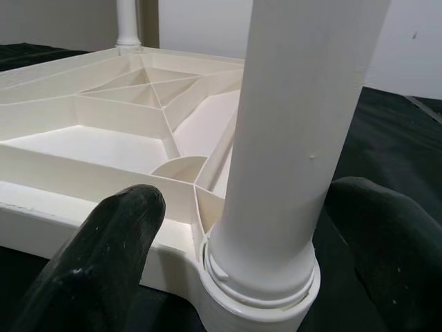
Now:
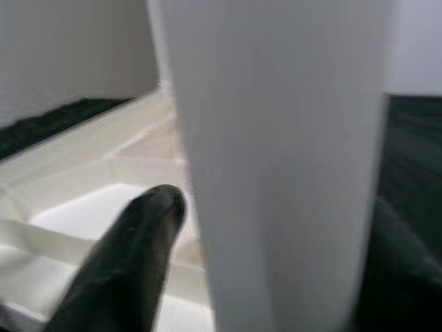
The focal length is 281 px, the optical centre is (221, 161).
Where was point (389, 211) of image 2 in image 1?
on the gripper
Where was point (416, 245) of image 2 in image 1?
on the gripper
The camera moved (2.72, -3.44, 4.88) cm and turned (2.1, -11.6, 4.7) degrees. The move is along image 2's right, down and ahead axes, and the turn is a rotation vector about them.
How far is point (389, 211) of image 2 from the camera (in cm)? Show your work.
In image 1: it moves with the camera, so can't triangulate
Depth by eye ≈ 6.7 cm
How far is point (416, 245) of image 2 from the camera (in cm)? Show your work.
In image 1: it moves with the camera, so can't triangulate
Depth by eye ≈ 6.0 cm
